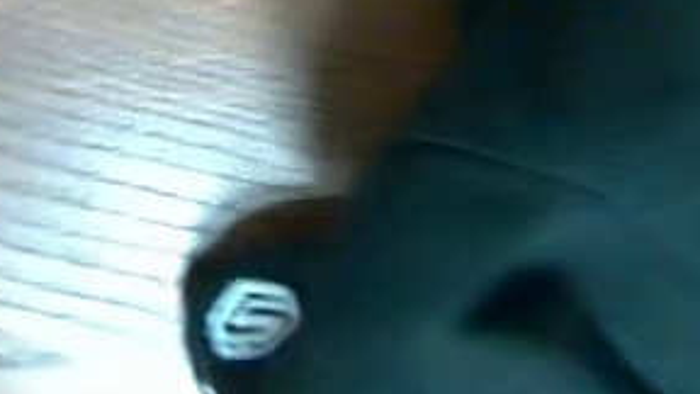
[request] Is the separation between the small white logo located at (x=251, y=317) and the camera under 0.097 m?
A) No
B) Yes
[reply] A
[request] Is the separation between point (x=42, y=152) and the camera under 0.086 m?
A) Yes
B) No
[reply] B
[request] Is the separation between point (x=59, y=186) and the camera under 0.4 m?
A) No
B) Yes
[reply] B
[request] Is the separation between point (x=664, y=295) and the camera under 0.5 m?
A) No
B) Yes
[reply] B
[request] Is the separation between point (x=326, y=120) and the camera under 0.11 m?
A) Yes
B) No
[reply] B
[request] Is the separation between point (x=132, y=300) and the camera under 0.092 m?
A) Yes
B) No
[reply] B
